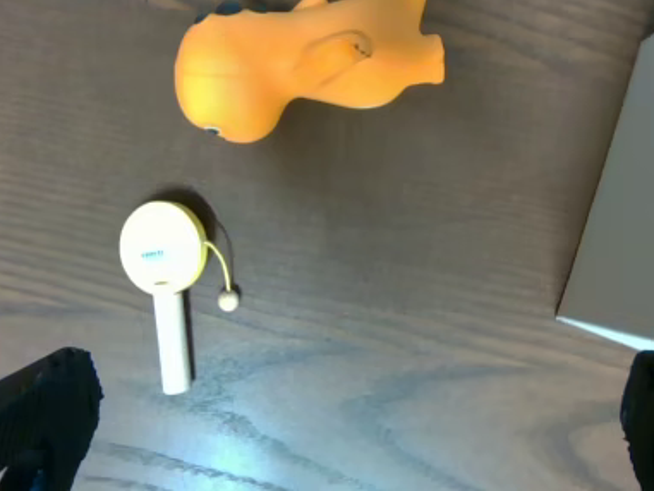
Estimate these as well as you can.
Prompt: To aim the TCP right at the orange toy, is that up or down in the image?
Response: up

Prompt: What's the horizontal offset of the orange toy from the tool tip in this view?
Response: 5 mm left

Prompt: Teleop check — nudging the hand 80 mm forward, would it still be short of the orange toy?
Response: yes

